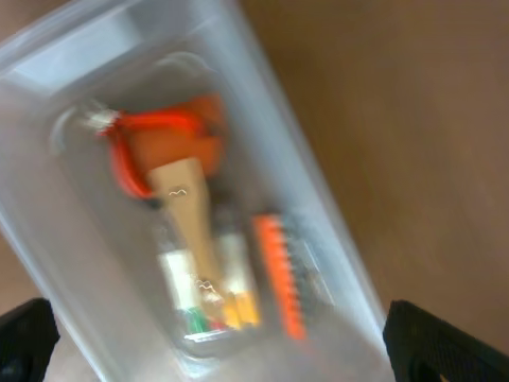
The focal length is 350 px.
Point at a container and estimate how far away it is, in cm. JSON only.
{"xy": [136, 54], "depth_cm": 30.6}
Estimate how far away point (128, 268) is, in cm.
32.8
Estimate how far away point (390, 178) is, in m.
0.333
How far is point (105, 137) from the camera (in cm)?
31.0
